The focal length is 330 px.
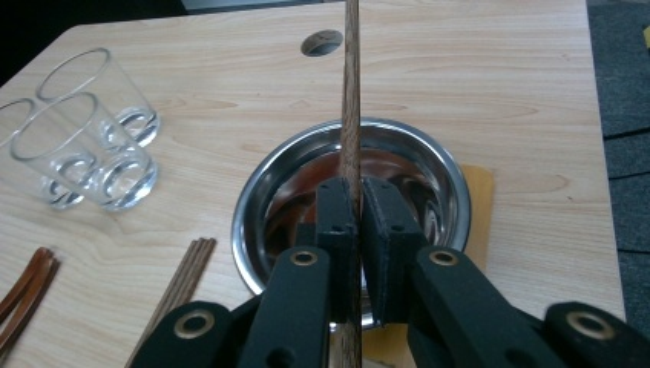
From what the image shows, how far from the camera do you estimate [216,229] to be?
0.873 ft

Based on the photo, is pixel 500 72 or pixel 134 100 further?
pixel 134 100

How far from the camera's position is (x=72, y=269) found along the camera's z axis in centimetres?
28.3

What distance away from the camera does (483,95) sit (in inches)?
10.73

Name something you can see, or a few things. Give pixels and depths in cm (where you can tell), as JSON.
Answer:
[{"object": "thin wooden chopstick", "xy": [351, 92]}, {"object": "steel bowl", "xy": [259, 184], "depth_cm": 21.8}]

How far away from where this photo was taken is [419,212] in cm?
20.8

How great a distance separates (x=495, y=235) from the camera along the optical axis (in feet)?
0.681

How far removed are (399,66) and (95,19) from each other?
4.719ft

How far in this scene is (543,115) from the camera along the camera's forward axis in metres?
0.247

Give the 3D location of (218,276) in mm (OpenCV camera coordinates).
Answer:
(-76, 68, 241)

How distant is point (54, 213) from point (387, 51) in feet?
1.220

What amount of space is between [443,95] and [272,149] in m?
0.157

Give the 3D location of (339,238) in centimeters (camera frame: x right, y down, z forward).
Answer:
(0.4, 1.3, 7.7)

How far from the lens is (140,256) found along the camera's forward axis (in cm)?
27.1

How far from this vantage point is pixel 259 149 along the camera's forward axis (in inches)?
12.01

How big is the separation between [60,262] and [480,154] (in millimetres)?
361

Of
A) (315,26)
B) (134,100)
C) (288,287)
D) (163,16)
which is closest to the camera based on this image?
(288,287)

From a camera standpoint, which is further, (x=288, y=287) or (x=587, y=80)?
(x=587, y=80)
